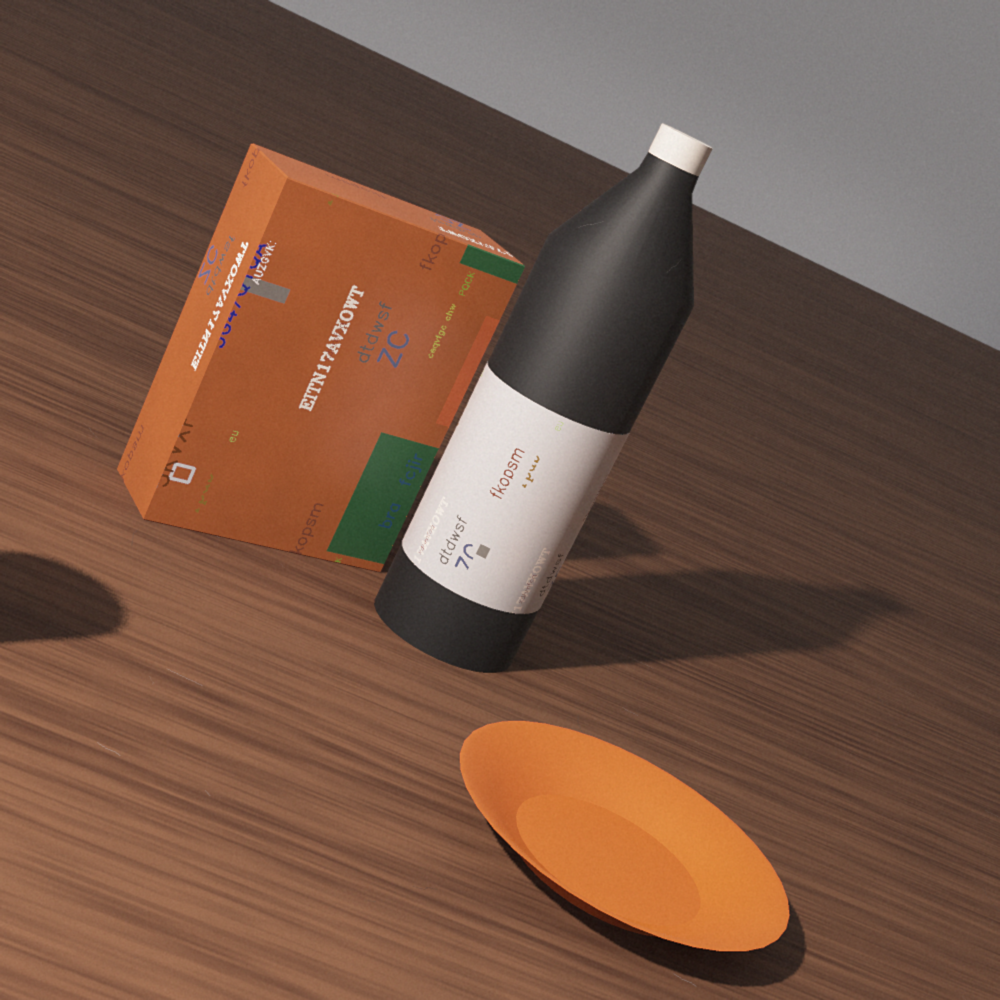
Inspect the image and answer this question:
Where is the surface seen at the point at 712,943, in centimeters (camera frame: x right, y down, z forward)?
(9.2, 19.2, 69.4)

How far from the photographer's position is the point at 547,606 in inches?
41.31

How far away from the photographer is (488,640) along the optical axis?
2.926 ft

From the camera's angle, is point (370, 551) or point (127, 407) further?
point (127, 407)

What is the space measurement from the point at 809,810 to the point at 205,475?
1.302 ft

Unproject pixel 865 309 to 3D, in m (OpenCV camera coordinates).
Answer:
(0.979, -0.510, 4.294)

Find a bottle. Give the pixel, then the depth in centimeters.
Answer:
(549, 416), 84.8 centimeters

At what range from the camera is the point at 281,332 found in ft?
2.842

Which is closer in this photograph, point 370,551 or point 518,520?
point 518,520

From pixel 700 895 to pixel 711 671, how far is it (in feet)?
1.067

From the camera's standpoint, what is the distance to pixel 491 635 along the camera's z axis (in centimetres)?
89.1

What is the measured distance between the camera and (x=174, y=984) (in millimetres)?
542

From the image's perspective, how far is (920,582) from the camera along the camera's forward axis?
5.262ft

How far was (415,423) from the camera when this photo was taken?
0.931 meters

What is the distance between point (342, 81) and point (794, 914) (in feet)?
9.996

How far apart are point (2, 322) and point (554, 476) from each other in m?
0.438

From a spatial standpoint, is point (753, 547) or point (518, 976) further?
point (753, 547)

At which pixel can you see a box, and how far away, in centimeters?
[315,365], 88.5 centimeters

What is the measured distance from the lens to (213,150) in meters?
2.042
